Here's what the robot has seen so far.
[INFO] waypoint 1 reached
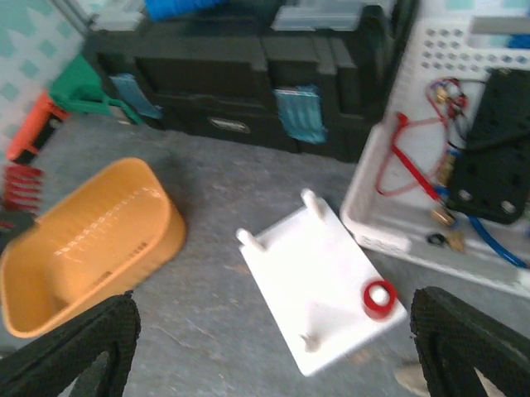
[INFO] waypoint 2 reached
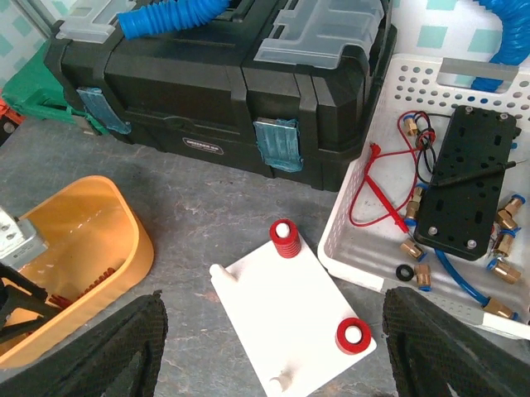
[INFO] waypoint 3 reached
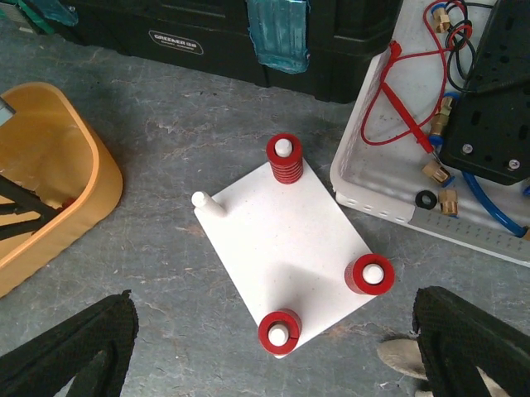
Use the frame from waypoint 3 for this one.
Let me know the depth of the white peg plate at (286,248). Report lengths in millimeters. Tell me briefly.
The white peg plate at (286,248) has a depth from the camera of 295 mm.

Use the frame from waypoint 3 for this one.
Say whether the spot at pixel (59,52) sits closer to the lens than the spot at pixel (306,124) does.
No.

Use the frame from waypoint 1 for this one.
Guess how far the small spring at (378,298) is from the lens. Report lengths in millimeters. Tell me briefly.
Along the camera's viewing axis, the small spring at (378,298) is 274 mm out.

